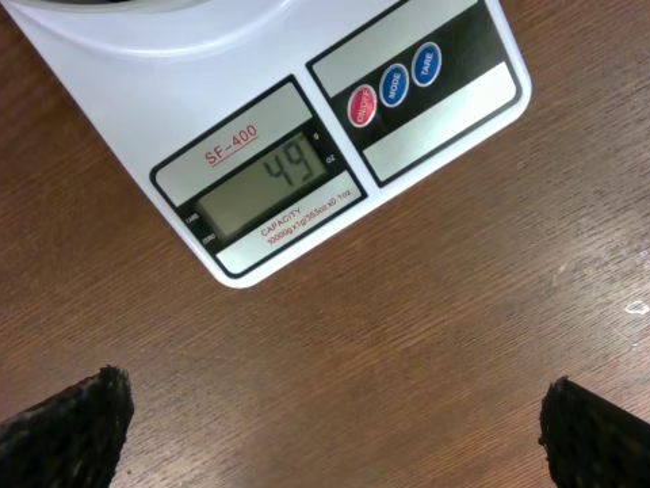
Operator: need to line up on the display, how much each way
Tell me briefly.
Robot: Adjust 2.4 cm to the left and 2.0 cm up.
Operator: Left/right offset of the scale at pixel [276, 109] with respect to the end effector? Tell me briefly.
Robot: About 2.5 cm to the left.
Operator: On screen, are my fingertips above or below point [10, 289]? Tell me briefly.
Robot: In the shot, the fingertips are below point [10, 289].
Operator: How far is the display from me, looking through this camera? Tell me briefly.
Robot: Its depth is about 17.5 cm.
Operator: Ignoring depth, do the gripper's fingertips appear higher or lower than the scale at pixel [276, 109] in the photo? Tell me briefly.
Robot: In the photo, the gripper's fingertips appear lower than the scale at pixel [276, 109].
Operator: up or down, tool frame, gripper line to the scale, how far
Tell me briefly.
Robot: 4.5 cm up relative to the gripper axis.
